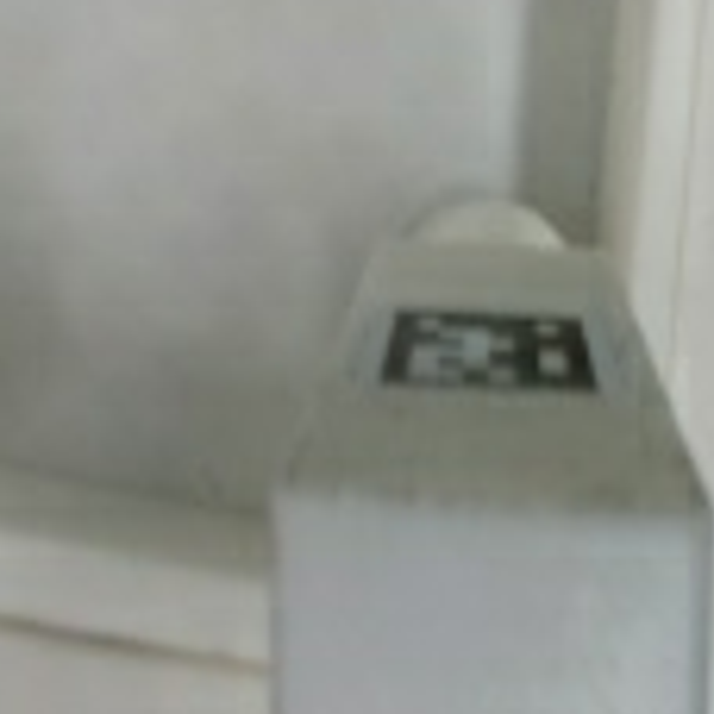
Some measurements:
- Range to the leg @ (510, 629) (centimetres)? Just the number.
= 6.8
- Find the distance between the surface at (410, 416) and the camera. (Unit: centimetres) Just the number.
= 8.1
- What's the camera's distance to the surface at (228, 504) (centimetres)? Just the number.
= 16.5
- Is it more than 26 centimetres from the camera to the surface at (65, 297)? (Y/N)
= N
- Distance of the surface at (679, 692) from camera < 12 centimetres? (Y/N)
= Y
